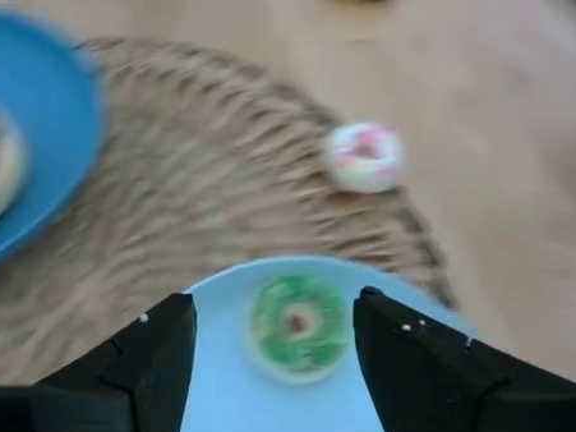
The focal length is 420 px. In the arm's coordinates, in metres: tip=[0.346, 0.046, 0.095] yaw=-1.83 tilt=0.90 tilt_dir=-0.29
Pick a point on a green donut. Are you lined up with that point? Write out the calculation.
Green donut: at (299, 321)
Spot straight below the gripper: (252, 379)
Offset right in the picture ≈ 0.021 m
Offset up in the picture ≈ 0.023 m
Picture right, in the arm's axes = (cos(yaw), sin(yaw)) = (cos(-1.83), sin(-1.83)) = (-0.256, -0.967)
Picture up, in the arm's axes = (-sin(yaw), cos(yaw)) = (0.967, -0.256)
Move = offset right × picture right + offset up × picture up = 0.021 × (-0.256, -0.967) + 0.023 × (0.967, -0.256) = (0.017, -0.026) m
New position = tip + move = (0.346, 0.046) + (0.017, -0.026) = (0.363, 0.020) m
Distance to move = √(0.017² + (-0.026)²) = 0.031 m
Lined up (within 0.02 m)? 0.031 ≥ 0.02, so no
